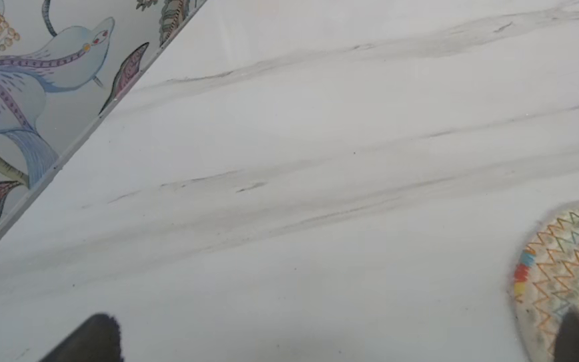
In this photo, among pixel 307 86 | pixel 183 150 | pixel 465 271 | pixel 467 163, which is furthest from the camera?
pixel 307 86

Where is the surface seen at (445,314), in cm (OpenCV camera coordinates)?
(6.8, 5.2, 20.1)

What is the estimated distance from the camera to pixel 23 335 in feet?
0.760

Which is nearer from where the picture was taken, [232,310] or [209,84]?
[232,310]

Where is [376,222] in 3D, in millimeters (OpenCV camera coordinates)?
(45, 18, 235)

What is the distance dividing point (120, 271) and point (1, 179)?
15.7cm

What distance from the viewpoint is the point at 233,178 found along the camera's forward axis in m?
0.269

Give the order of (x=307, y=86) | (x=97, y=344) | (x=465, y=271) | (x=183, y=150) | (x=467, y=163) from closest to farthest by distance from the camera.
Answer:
(x=97, y=344)
(x=465, y=271)
(x=467, y=163)
(x=183, y=150)
(x=307, y=86)

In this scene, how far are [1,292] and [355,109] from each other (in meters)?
0.206

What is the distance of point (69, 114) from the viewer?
0.379 metres

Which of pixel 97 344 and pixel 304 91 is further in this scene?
pixel 304 91

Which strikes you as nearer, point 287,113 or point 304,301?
point 304,301

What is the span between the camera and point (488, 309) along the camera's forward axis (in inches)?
7.84

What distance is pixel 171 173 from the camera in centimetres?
27.9

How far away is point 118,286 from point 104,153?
94 millimetres

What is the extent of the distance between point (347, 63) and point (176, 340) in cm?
19.8

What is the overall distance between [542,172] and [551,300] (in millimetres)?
71

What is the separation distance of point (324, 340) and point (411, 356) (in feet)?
0.119

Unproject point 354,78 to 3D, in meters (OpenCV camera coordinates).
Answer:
(0.046, -0.069, 0.309)

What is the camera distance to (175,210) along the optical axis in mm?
261

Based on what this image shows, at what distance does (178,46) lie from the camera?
366 mm

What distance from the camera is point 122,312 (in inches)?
9.04

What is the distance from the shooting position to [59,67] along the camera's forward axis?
36.0cm
